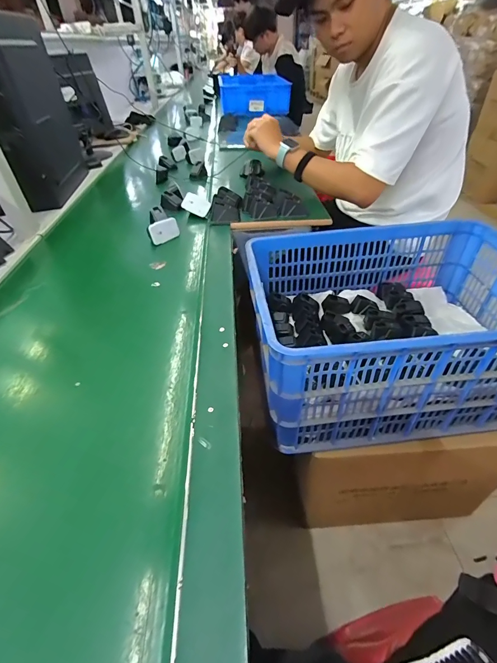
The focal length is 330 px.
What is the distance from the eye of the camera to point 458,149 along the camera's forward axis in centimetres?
84.1

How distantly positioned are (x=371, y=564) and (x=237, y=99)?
2.103 meters

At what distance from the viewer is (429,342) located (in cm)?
51.4

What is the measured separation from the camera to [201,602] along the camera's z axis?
25.7 cm

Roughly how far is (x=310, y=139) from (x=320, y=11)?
1.368ft

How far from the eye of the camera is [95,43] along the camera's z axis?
205.0 cm

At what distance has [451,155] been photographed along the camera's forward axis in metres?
0.847

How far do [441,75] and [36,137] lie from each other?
3.208 feet

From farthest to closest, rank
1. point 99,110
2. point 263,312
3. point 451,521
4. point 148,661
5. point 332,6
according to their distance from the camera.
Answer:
1. point 99,110
2. point 451,521
3. point 332,6
4. point 263,312
5. point 148,661

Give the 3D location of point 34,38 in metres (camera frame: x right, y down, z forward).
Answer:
(-0.597, -0.818, 0.926)

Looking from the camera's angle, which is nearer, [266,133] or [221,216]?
[221,216]

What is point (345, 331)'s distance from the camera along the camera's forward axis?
2.373 feet

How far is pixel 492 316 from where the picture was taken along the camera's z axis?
0.768m

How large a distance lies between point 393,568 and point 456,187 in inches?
39.00

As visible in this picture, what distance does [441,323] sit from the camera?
31.91 inches

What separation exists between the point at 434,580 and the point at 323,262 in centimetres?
81.3

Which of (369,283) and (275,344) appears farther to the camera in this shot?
(369,283)

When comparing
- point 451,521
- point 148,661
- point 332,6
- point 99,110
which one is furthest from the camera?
point 99,110

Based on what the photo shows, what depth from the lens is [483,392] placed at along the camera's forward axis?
0.655 meters

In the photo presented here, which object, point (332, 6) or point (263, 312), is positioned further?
point (332, 6)

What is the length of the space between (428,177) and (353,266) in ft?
1.032

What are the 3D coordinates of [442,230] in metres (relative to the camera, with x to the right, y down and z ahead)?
(0.468, -0.243, 0.801)

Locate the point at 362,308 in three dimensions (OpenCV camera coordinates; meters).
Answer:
(0.278, -0.057, 0.809)
